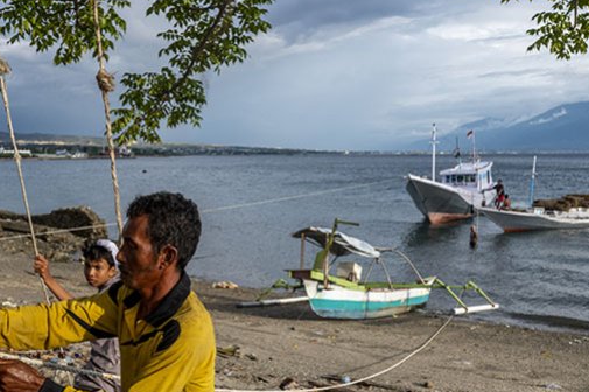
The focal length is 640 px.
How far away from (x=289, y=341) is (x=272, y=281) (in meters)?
11.3

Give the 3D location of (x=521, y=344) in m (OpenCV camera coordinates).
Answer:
(5.12, 3.36, 14.77)

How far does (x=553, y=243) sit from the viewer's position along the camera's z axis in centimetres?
3325

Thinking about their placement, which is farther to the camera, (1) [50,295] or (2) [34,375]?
(1) [50,295]

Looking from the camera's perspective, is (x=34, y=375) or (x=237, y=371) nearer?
(x=34, y=375)

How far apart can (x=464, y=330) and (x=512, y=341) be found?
1256mm

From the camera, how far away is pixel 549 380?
11061 millimetres

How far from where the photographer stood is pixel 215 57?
763cm

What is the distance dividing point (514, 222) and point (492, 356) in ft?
80.9

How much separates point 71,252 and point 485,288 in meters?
16.3

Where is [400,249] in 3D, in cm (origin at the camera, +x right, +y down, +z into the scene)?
(546, 275, 3360)

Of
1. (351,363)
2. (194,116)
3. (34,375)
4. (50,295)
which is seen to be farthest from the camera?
(50,295)

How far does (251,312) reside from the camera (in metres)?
17.0

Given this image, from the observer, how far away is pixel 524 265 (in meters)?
27.5

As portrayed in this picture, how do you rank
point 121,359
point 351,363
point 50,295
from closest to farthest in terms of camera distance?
point 121,359 < point 351,363 < point 50,295

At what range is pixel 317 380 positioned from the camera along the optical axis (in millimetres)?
8868

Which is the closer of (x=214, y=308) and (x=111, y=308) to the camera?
(x=111, y=308)

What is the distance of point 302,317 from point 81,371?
46.1 feet

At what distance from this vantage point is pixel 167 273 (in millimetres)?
2651

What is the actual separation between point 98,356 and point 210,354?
2493 mm

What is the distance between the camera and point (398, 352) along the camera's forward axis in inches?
496

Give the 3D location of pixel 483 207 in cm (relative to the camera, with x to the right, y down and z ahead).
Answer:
(1084, 65, 3770)

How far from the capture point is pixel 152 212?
2.62 metres
